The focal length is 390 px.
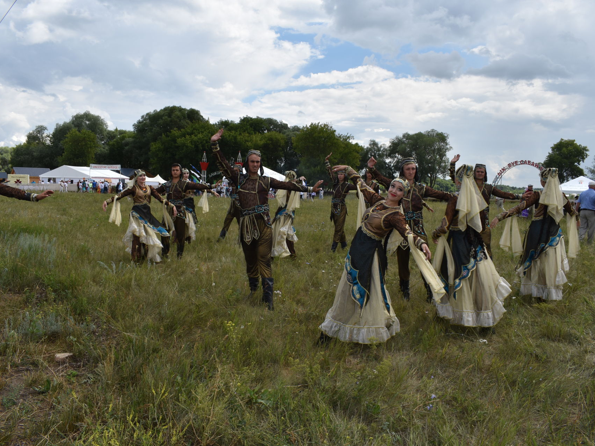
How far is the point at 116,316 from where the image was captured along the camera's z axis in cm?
491

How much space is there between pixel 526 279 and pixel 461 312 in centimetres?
232

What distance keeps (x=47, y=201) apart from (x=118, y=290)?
21046 millimetres

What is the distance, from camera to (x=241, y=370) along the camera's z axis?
384cm

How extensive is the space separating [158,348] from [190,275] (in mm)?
2883

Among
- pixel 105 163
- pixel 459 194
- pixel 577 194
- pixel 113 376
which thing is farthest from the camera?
pixel 105 163

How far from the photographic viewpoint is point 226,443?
2979mm

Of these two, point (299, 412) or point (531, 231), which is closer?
point (299, 412)

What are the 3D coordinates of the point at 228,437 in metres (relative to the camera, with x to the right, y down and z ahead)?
(-0.52, 1.62, 2.99)

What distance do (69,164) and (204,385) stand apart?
82261 millimetres

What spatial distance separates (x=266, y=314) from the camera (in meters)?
5.50

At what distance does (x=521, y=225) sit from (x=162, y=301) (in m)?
15.8

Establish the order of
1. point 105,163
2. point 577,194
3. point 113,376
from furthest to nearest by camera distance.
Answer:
point 105,163, point 577,194, point 113,376

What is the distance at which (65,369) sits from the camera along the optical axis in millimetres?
3848

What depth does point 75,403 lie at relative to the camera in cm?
317

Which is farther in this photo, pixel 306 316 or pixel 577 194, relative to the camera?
pixel 577 194

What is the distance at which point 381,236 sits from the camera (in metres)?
4.60

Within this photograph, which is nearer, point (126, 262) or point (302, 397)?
point (302, 397)

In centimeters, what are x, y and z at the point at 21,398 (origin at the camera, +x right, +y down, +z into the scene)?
(-237, 150, 339)

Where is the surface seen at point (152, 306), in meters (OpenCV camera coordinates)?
(-1.95, 1.12, 5.31)

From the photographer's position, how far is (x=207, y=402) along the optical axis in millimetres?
3139

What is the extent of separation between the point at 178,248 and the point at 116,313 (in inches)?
161

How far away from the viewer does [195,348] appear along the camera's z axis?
4.06 meters
